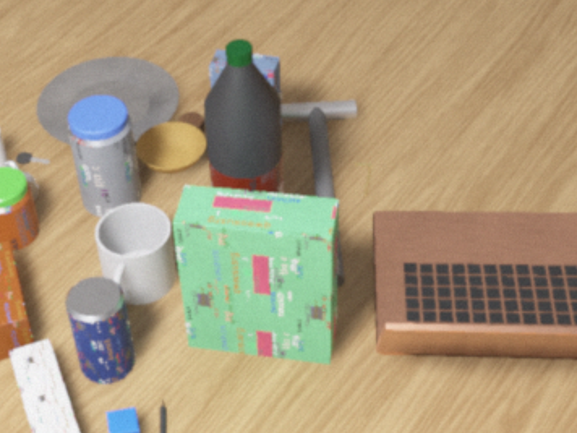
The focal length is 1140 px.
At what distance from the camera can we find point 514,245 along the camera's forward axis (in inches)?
56.83

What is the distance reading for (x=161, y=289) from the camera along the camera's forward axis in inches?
55.01

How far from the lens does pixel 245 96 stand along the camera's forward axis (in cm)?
126.4

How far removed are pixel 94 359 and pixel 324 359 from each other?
26.4cm

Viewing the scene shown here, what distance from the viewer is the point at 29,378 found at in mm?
1274

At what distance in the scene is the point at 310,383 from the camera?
1.313m

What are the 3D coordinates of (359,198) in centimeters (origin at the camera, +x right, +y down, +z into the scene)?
(9.2, -2.4, 152.4)

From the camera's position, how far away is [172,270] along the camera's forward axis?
4.609 ft

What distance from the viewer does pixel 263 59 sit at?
4.814ft

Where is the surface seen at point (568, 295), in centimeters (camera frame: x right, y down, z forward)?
(32.7, 9.4, 138.5)

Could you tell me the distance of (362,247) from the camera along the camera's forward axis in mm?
1462

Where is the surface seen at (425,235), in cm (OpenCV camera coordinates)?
(17.1, 2.4, 145.8)

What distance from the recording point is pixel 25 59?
1.757 m
